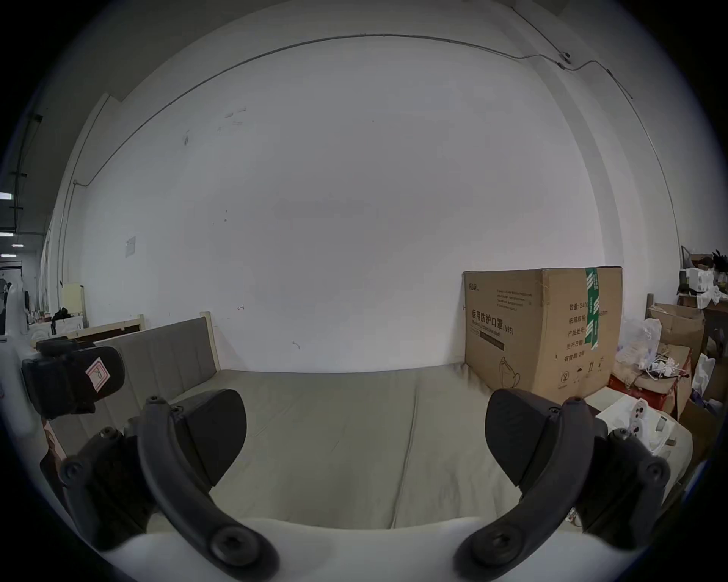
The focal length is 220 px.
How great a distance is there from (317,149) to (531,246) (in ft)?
4.57

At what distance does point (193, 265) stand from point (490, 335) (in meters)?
1.74

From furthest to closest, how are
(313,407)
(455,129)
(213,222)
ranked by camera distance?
(213,222) → (455,129) → (313,407)

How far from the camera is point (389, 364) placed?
3.624 ft

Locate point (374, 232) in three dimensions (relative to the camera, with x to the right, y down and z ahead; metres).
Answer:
(0.055, -0.301, 1.077)

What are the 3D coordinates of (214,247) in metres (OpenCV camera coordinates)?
(-0.931, -0.276, 1.118)

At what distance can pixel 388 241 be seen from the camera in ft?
3.53

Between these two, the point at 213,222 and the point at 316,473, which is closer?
the point at 316,473

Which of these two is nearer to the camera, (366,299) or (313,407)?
(313,407)

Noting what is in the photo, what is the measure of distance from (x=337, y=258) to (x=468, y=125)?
1185 mm

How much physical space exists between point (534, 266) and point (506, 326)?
67.9cm

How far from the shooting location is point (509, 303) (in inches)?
25.53

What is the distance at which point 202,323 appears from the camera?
3.469 feet

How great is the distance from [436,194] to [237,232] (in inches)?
45.45

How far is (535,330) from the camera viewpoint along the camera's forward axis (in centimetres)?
50.2

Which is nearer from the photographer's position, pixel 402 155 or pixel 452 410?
pixel 452 410

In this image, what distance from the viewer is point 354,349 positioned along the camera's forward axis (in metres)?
1.11

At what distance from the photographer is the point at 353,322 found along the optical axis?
110.4 cm

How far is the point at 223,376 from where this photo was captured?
3.411 ft

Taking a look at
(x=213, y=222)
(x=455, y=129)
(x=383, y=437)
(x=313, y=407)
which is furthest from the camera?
(x=213, y=222)

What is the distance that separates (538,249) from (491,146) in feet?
2.33

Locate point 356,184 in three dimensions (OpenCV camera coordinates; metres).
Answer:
(-0.041, -0.573, 1.066)

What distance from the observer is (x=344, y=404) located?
785 mm
